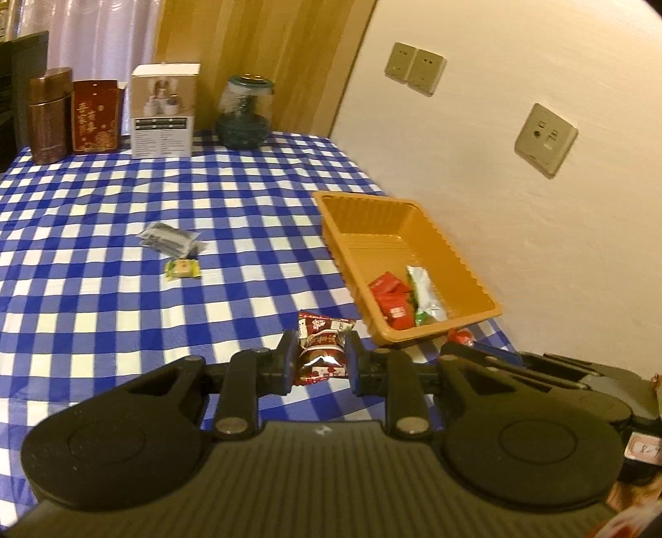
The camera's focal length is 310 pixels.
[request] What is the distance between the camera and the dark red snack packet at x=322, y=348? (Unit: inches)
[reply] 5.5
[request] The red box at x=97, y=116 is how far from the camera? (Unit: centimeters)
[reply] 46.1
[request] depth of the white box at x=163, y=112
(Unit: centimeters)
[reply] 50.2
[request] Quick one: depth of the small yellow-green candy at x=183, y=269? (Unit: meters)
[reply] 0.365
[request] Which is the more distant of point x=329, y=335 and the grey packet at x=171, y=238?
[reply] grey packet at x=171, y=238
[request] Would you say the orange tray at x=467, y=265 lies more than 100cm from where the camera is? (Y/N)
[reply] N
